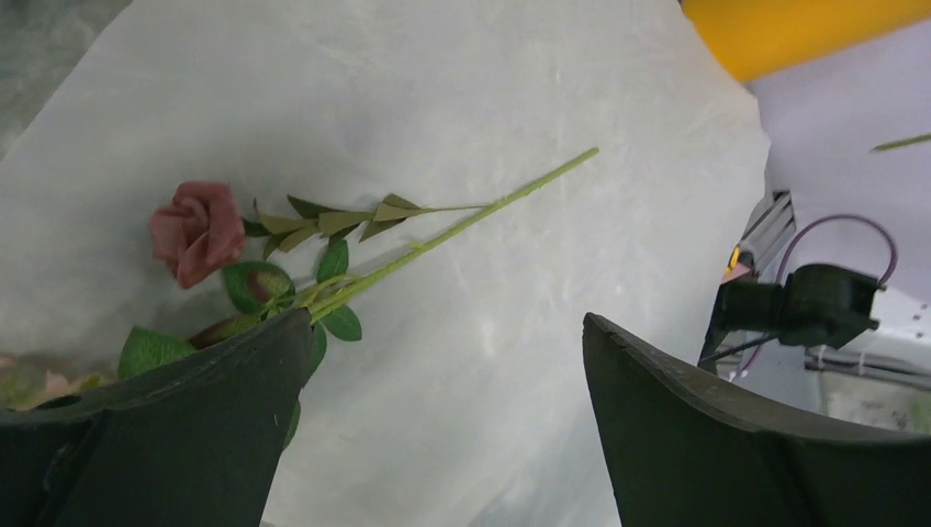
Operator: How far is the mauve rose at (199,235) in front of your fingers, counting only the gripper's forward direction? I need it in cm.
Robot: Close to 6.6 cm.
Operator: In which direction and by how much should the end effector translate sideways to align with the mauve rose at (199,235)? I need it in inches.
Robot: 4.6 in to the left to line up with the mauve rose at (199,235).
